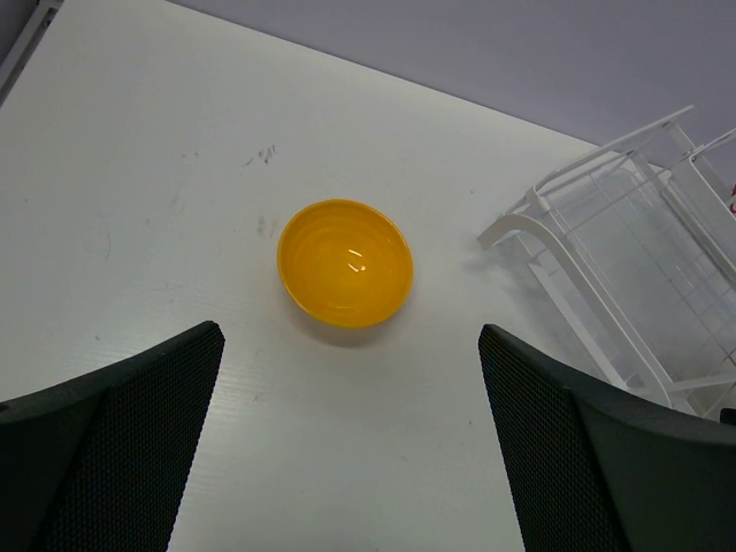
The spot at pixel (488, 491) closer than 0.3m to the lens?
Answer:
No.
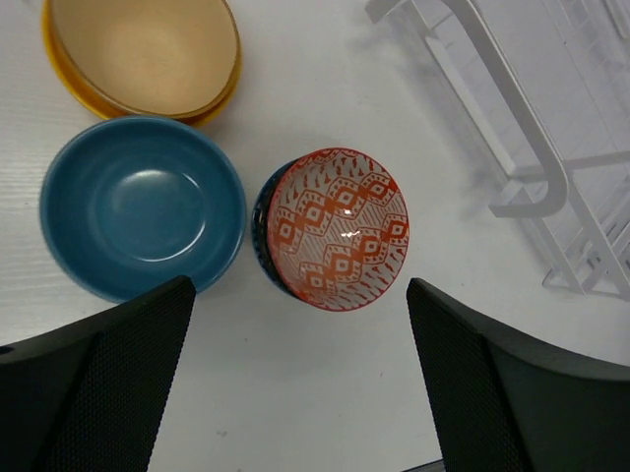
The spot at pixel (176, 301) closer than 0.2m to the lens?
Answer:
Yes.
